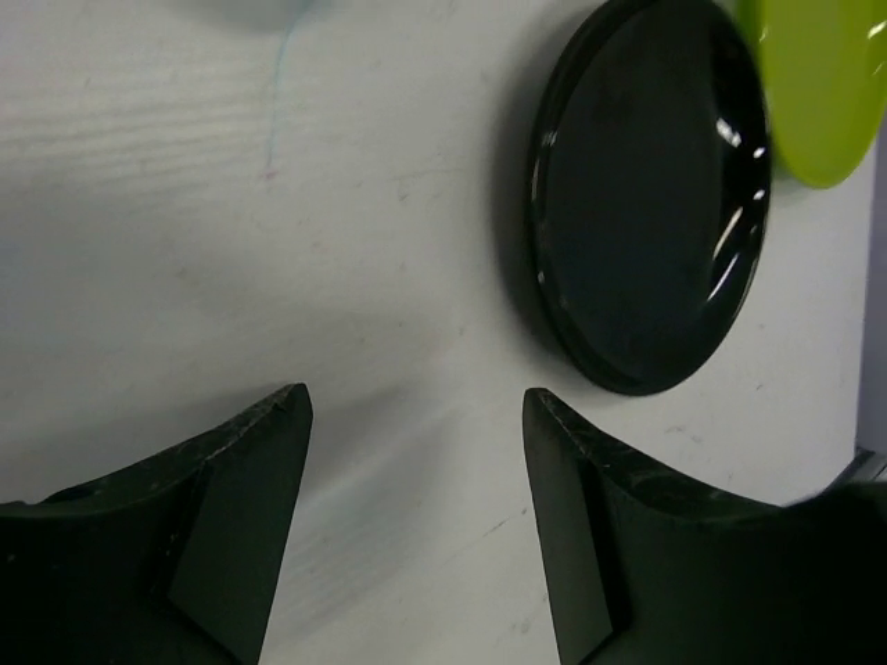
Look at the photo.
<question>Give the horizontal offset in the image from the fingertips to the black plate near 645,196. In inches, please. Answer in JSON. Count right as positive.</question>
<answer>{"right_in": 3.4}</answer>
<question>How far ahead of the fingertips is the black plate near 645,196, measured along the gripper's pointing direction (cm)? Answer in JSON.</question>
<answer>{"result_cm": 9.5}</answer>
